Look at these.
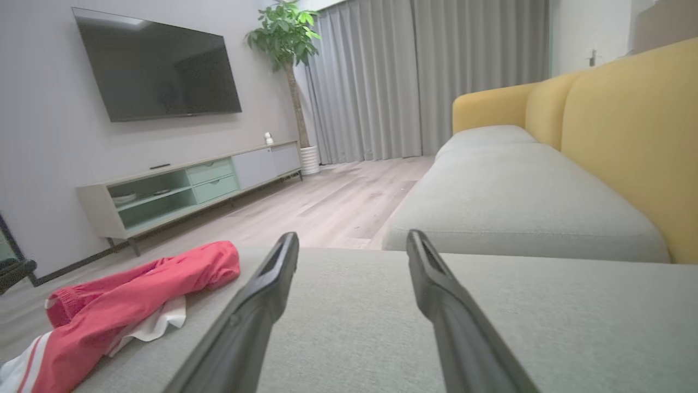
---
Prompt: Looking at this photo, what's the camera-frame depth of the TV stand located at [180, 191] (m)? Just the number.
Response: 2.02

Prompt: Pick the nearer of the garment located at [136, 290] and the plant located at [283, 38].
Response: garment

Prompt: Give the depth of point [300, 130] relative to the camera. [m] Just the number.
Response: 3.60

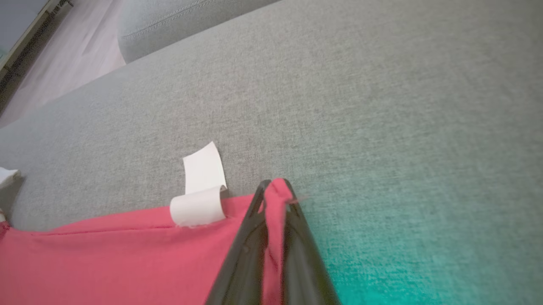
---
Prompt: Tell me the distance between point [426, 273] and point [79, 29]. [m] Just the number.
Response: 2.51

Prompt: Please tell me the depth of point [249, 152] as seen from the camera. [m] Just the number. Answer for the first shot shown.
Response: 2.57

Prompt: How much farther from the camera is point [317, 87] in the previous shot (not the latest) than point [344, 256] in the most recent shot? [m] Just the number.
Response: 3.92

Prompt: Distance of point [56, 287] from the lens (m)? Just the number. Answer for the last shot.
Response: 0.12

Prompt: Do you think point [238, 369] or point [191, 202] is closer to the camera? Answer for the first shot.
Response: point [238, 369]

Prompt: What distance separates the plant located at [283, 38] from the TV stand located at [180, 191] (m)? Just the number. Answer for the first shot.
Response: 2.20

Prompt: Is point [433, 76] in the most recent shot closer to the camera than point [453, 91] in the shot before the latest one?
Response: Yes.

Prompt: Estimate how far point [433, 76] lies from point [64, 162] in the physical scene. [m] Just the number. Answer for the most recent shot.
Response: 0.29

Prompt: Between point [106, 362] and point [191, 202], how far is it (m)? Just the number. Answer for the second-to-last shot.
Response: 2.05

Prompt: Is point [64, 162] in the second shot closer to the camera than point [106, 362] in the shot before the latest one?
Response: Yes.

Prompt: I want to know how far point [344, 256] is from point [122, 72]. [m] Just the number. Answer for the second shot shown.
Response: 0.30

